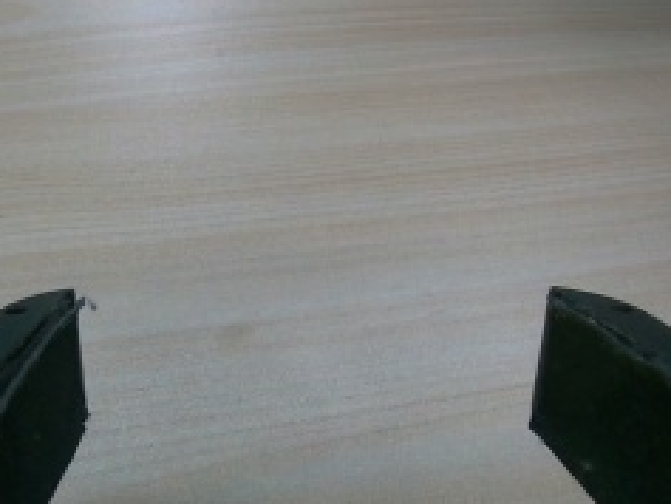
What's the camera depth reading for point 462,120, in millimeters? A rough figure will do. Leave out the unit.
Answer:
214
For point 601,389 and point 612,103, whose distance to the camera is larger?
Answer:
point 612,103
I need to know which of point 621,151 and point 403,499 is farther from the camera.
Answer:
point 621,151
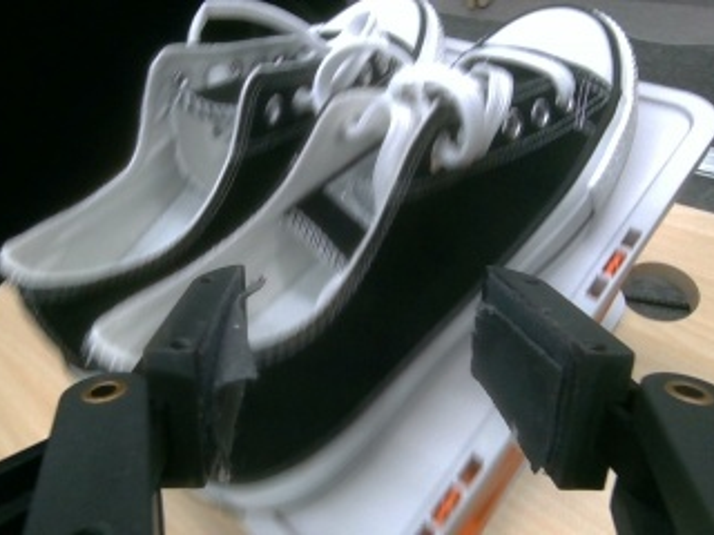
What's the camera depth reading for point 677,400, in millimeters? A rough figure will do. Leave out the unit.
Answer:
70
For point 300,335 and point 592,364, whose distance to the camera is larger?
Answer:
point 300,335
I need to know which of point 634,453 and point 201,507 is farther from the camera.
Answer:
point 201,507
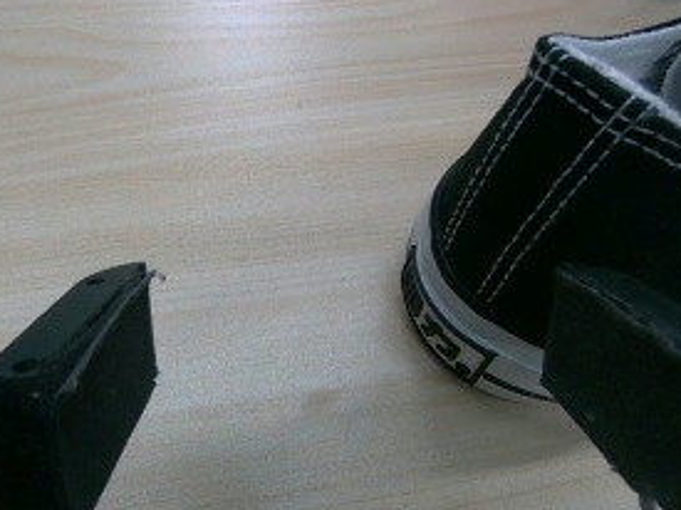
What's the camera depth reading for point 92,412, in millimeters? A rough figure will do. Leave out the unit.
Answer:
72
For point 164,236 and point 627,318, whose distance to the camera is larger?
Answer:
point 164,236
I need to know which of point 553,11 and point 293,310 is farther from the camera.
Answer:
point 553,11
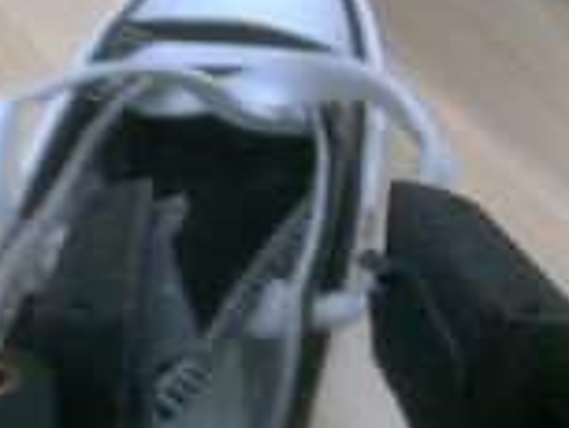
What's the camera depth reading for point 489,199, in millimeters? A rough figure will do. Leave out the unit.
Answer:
240
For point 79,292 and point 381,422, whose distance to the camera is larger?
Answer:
point 381,422
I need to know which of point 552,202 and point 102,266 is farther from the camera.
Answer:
point 552,202
